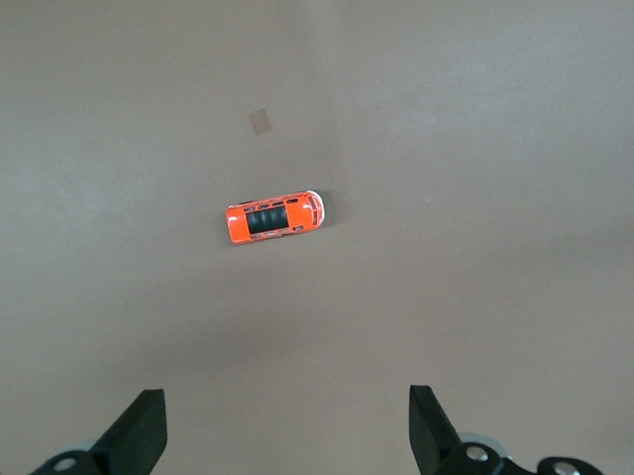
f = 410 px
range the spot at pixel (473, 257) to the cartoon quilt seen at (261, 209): Not in frame.
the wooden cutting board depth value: Wooden cutting board not visible.
